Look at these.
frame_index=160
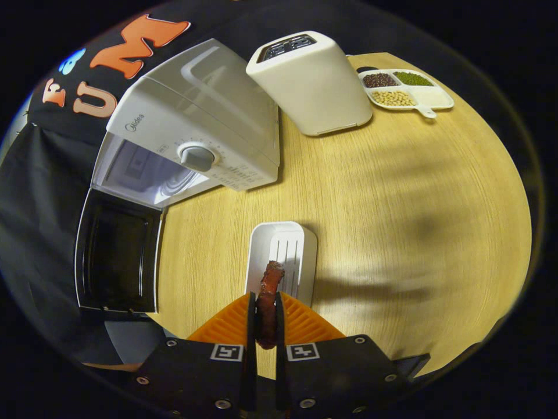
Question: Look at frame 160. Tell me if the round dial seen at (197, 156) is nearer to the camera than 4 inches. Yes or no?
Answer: no

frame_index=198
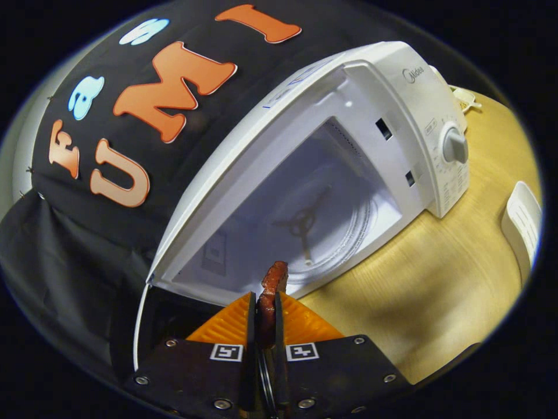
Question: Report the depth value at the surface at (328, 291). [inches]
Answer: 11.1

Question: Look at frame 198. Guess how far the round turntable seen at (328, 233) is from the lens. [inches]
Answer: 12.0

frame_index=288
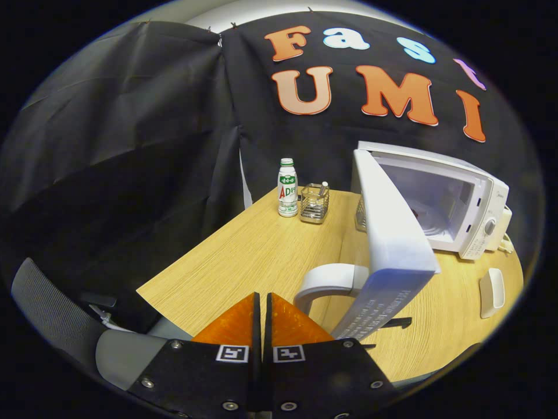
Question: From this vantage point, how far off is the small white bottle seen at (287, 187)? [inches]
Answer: 21.7

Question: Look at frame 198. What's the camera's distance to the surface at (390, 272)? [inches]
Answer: 8.9

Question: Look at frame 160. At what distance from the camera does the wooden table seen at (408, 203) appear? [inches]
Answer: 7.9

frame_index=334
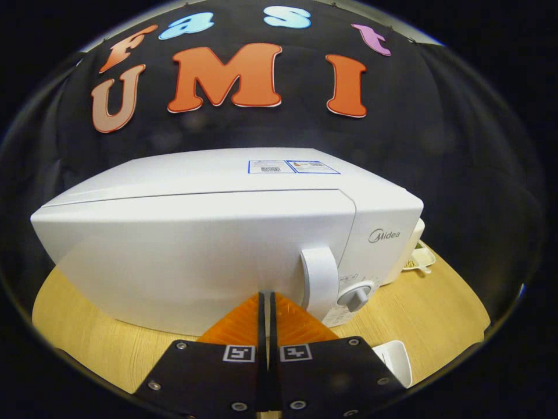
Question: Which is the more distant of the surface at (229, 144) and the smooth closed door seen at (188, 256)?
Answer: surface at (229, 144)

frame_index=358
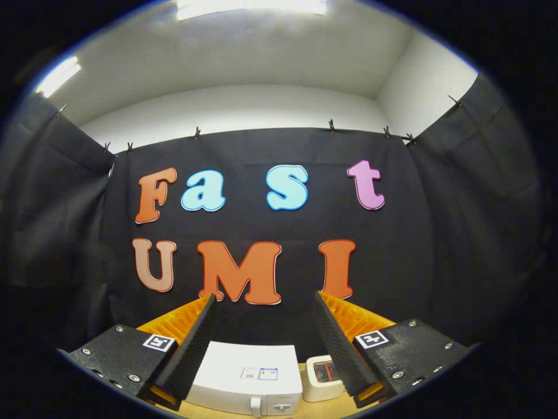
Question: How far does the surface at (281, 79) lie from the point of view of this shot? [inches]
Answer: 68.2

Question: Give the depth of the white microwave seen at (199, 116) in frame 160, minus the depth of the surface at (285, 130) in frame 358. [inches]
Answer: -30.0

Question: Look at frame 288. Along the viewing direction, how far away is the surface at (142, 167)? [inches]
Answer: 21.9

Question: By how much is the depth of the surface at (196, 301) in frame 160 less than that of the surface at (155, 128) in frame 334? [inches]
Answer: 5.3

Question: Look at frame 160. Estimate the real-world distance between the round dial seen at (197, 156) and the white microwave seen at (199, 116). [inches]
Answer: 2.2

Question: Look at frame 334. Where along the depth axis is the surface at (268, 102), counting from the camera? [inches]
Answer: 18.3

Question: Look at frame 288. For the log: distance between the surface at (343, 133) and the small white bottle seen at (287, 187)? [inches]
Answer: 18.3

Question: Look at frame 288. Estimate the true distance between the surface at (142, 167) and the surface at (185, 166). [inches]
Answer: 8.2

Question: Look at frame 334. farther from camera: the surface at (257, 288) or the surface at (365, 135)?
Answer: surface at (365, 135)

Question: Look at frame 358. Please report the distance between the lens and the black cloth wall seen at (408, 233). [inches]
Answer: 28.8

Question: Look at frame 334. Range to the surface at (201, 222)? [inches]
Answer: 4.1

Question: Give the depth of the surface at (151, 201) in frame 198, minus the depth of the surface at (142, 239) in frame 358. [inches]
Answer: -4.4

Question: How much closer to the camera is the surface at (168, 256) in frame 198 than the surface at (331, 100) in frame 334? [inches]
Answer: 12.2

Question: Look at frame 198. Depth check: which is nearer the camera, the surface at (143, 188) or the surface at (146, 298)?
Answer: surface at (146, 298)

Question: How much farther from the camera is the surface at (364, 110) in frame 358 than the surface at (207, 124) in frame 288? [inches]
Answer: 40.8

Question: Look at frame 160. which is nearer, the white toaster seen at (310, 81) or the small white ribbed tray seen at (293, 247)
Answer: white toaster

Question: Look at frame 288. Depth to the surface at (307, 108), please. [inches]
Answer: 30.0

